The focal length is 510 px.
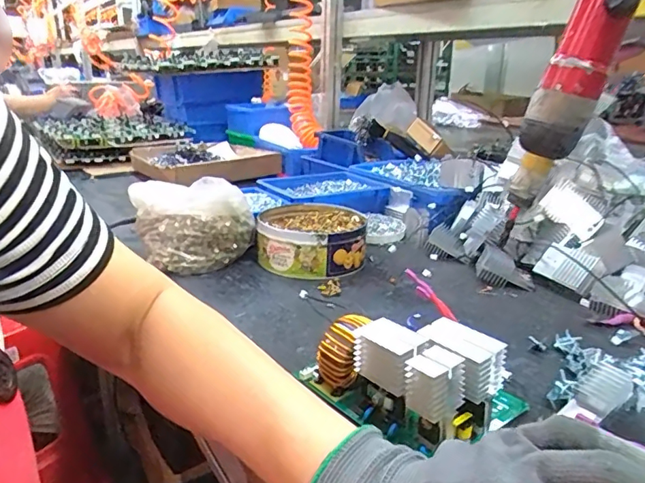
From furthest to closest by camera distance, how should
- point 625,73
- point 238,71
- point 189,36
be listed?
point 189,36 → point 625,73 → point 238,71

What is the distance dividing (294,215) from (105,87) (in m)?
1.32

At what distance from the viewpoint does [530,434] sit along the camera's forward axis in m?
0.22

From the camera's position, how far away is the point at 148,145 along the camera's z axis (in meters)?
1.33

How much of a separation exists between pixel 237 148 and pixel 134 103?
63.3 cm

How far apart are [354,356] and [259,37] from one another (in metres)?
1.58

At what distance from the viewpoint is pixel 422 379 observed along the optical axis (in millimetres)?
330

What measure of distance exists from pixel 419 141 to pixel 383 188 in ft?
0.82

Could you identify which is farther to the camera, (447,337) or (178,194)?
(178,194)

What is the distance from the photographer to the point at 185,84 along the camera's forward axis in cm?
155.1

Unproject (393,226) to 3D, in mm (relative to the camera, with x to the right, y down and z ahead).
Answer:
(114, -25, 828)

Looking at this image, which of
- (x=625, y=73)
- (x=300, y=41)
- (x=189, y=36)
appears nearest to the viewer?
(x=300, y=41)

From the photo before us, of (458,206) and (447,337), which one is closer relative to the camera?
(447,337)

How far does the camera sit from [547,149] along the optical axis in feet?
1.23

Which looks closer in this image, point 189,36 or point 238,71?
point 238,71

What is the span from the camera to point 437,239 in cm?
75.8

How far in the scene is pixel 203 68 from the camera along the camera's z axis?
1493 mm

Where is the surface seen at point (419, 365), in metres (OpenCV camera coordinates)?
(0.063, 0.081, 0.336)

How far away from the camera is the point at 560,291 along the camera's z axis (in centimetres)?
62.5

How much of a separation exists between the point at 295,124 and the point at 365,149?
0.32 metres

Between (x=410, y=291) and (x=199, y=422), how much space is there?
0.36m

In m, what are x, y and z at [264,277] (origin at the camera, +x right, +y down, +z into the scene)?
(-0.074, 0.047, 0.653)

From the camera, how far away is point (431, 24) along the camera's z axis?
1024mm
